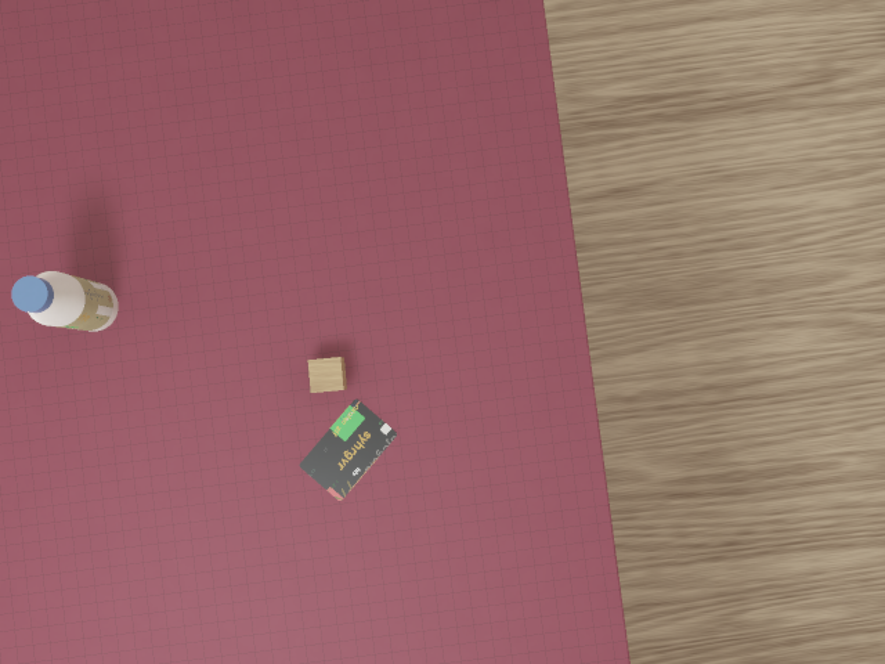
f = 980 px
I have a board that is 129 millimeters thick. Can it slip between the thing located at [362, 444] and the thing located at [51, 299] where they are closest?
yes
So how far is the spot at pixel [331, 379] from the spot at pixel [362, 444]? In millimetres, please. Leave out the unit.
75
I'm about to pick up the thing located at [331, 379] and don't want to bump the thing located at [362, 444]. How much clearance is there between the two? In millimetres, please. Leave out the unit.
12
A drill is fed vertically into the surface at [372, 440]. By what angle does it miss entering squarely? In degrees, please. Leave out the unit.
0
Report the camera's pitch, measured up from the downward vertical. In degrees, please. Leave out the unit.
3
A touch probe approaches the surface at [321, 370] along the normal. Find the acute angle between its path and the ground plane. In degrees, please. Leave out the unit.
90
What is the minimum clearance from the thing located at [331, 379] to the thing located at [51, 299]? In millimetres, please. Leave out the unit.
196
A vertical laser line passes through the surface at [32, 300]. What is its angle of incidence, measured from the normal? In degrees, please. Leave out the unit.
1
